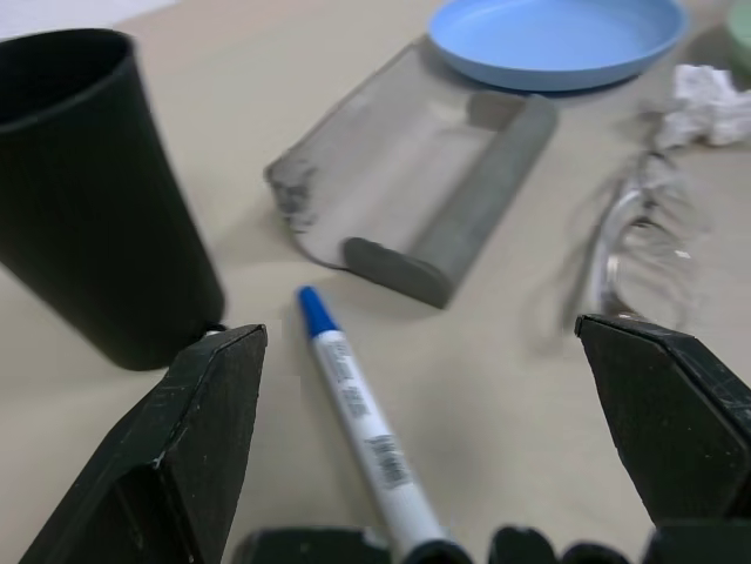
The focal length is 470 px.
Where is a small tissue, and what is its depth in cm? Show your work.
Pixel: (710, 112)
Opposite edges: (703, 66), (703, 139)
Span in the image = 139 - 66 = 73 px
Physical span ≈ 3.7 cm
Depth = focal length × physical span / span in the image = 470 × 3.7 / 73 = 23.8 cm
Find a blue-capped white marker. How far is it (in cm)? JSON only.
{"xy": [415, 522], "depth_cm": 12.7}
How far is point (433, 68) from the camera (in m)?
0.33
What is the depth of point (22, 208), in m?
0.12
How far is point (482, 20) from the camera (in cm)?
38.6
